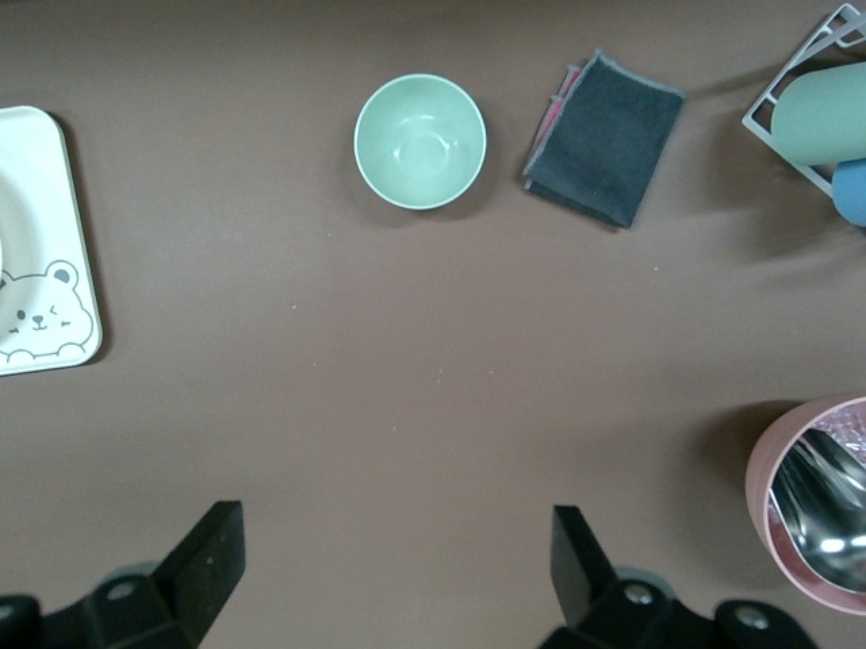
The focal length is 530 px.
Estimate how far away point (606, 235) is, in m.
0.53
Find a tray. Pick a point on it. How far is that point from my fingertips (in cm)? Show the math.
Where the fingertips would meet: at (401, 517), depth ≈ 16.4 cm
Tray: at (49, 317), depth ≈ 55.3 cm
Forward = object depth - fingertip depth = 55.3 - 16.4 = 38.9 cm
Right of the fingertips ≈ -40.2 cm
Down from the fingertips ≈ -7.0 cm
Distance = sqrt(forward^2 + right^2 + down^2) = sqrt(38.9^2 + (-40.2)^2 + (-7.0)^2) = 56.4 cm
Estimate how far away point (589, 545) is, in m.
0.12
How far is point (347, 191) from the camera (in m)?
0.53
